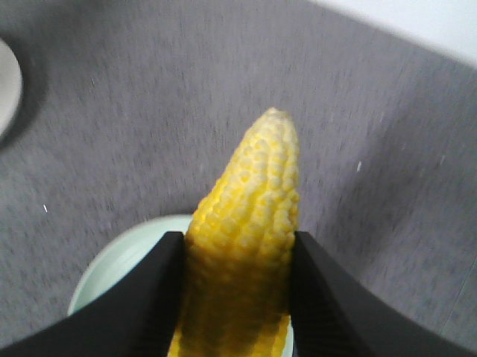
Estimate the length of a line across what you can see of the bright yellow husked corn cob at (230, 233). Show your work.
Physical size ≈ 3.2 cm
Endpoints: (189, 227), (293, 242)
Apparent size = √((293 - 189)² + (242 - 227)²) = 105 px
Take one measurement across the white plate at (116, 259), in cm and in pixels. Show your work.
Physical size ≈ 11.4 cm
Endpoints: (74, 291), (177, 214)
Apparent size = √((177 - 74)² + (291 - 214)²) = 129 px
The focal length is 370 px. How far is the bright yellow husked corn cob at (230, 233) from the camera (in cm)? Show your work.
Distance = focal length · physical size / apparent size = 370 · 3.2 / 105 = 11.3 cm
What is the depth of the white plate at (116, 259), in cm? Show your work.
Distance = focal length · physical size / apparent size = 370 · 11.4 / 129 = 32.7 cm
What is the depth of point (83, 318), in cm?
6.9
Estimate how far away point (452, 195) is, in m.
0.367
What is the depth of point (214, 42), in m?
0.445
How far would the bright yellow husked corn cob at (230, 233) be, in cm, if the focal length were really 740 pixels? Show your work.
Distance = focal length · physical size / apparent size = 740 · 3.2 / 105 = 22.6 cm
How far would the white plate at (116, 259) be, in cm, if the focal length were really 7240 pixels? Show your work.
Distance = focal length · physical size / apparent size = 7240 · 11.4 / 129 = 639.8 cm
